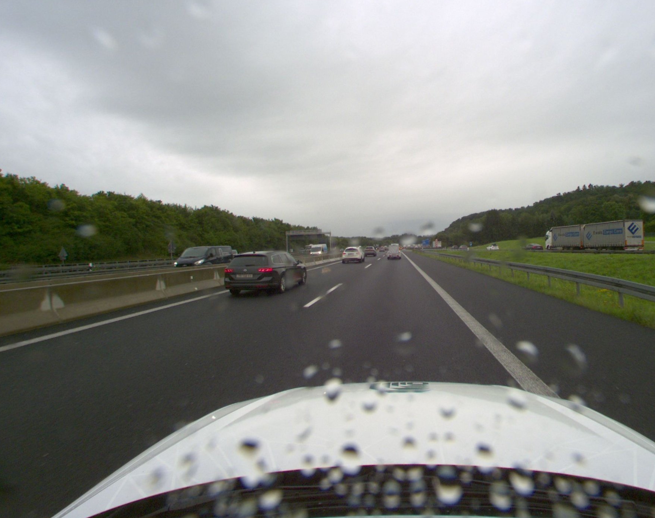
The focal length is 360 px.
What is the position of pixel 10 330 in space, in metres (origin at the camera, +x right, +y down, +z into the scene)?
(-5.68, 1.28, 7.97)

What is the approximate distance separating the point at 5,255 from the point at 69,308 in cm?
4883

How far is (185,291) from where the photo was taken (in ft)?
44.4

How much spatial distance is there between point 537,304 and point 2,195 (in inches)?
2450

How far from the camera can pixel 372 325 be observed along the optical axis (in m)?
7.09

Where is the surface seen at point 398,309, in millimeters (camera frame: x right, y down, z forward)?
(1787, 1223, 8651)

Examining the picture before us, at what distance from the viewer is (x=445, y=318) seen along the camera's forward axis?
7275 millimetres

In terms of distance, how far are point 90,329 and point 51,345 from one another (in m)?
1.17

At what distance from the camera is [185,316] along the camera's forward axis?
9.08m

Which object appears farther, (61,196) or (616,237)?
(61,196)

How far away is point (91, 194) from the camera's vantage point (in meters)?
69.3

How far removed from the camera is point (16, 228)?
1996 inches

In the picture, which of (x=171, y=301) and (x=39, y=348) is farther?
(x=171, y=301)

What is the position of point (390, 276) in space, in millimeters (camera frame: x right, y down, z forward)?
(3431, 891, 18596)

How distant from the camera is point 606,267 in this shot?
14.1 meters

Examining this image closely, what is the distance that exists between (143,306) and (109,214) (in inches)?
2511

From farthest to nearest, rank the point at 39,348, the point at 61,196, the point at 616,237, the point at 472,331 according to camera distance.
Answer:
1. the point at 61,196
2. the point at 616,237
3. the point at 39,348
4. the point at 472,331

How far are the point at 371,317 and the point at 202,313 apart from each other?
4121 mm

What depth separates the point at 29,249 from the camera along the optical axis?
50.5m

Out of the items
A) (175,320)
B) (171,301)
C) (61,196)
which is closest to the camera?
(175,320)

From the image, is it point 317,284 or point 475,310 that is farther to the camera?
point 317,284

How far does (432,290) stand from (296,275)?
5443 mm

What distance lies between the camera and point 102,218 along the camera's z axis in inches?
2604
